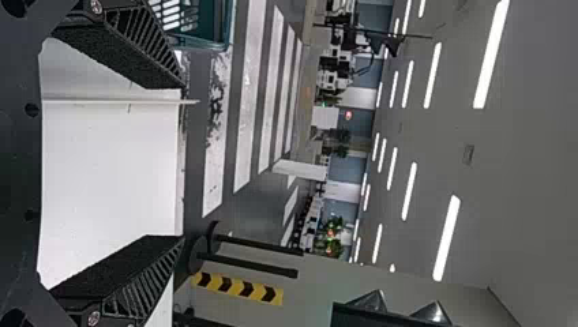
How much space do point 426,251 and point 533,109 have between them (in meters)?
2.846

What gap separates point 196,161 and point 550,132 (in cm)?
281.7

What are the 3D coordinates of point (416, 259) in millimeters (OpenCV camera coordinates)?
(2204, 1691, 5095)

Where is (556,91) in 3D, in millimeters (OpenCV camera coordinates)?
(2130, -560, 2332)

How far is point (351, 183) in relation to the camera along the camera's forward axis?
1279.8 centimetres

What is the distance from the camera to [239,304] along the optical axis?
2415mm

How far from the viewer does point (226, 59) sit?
8.398 ft

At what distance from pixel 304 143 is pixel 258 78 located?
4.274 m

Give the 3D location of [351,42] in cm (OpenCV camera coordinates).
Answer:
(196.8, -380.4, 938.3)

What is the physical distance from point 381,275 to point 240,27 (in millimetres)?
2731

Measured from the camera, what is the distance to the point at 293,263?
2.931m

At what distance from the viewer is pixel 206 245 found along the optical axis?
2.634 metres

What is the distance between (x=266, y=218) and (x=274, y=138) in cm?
143.7

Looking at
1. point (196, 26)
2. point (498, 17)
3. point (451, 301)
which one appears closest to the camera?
point (196, 26)

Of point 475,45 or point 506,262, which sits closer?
point 506,262

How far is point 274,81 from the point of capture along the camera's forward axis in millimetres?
4327

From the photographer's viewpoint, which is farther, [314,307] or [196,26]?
[314,307]

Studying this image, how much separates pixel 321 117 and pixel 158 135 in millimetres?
8483

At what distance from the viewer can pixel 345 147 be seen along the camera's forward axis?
1262.6 cm

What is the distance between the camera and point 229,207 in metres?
3.220

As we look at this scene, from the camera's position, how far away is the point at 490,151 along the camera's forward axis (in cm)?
319.7

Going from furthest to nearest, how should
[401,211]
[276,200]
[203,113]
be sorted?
[401,211] → [276,200] → [203,113]

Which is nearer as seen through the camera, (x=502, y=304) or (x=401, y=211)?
(x=502, y=304)
